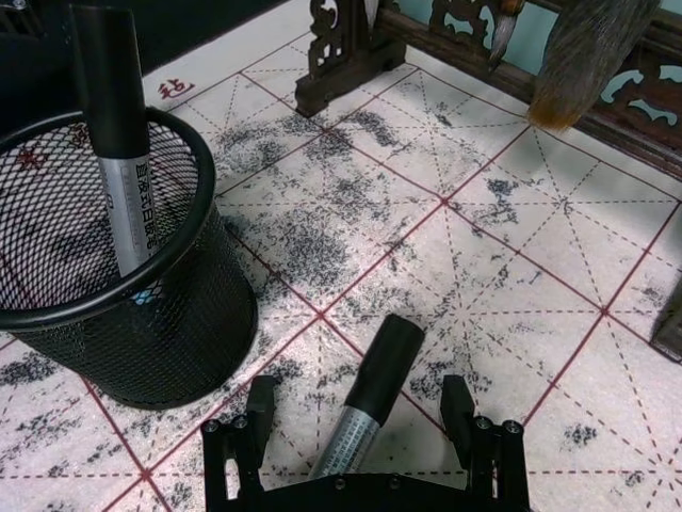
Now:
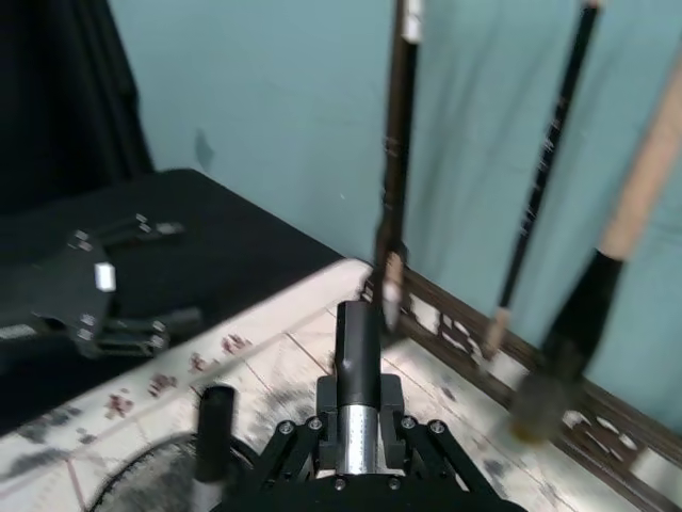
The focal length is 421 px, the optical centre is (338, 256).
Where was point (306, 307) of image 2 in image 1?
[262, 44]
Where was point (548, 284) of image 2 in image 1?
out of view
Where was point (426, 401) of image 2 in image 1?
[417, 128]
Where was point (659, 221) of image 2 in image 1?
out of view
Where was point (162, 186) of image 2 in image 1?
out of view
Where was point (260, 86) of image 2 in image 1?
out of view
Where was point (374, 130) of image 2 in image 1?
out of view
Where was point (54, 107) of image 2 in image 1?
out of view
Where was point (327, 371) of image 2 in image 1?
[294, 108]
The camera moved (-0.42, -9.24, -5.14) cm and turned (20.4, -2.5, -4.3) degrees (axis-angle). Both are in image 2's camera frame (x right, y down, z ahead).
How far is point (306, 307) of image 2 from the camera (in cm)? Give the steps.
In image 1: (262, 44)
Lens distortion: small
Without the rotation = (262, 44) rotated by (-20.4, 2.5, 4.3) degrees = (297, 206)
Parallax in y = 206 - 307 = -101 px
Pixels from centre = 206 - 256 = -50 px
Depth = (focal length * move down - pixels from centre * move ahead) / parallax = (421 * (-9.24) - (-50) * (-5.14)) / (-101) = (-3890.04 - 257) / (-101) = -4147.04 / (-101) = 41.1 cm
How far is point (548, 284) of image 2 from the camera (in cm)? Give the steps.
In image 1: out of view, so can't triangulate
Estimated depth: about 33.9 cm
